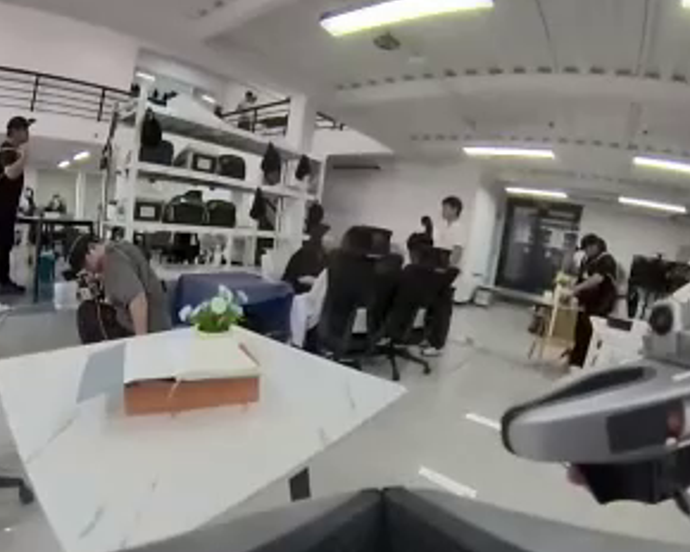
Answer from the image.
<question>Estimate, in the real 3D scene, the distance from the notebook seen at 186,369 to the point at 510,153.
A: 252 cm B: 493 cm</question>
<answer>B</answer>
<question>Which is the far one, the point at 510,153 or the notebook seen at 186,369?
A: the point at 510,153 B: the notebook seen at 186,369</question>
<answer>A</answer>
<question>In terms of distance to the camera, which is greater: the point at 479,113 or the point at 419,367?
A: the point at 479,113 B: the point at 419,367</question>
<answer>A</answer>
<question>The point at 198,405 or the point at 220,36, farther from camera?
A: the point at 220,36 B: the point at 198,405</question>
<answer>A</answer>
<question>Of the point at 460,160 and the point at 346,279, which sits deeper in the scene?
A: the point at 346,279 B: the point at 460,160</question>
<answer>B</answer>
